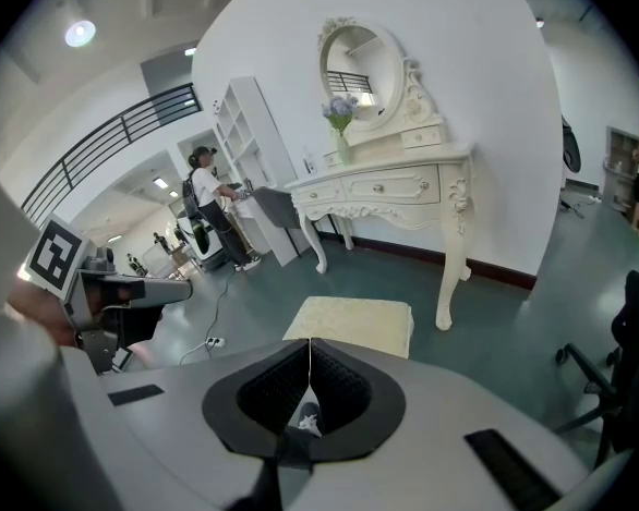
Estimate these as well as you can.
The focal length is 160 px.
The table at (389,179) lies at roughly 0.501 m from the camera.
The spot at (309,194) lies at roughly 0.888 m from the camera.
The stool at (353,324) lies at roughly 0.437 m from the camera.
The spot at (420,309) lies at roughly 0.803 m from the camera.
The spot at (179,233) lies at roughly 2.335 m from the camera.
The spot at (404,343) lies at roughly 0.348 m from the camera.
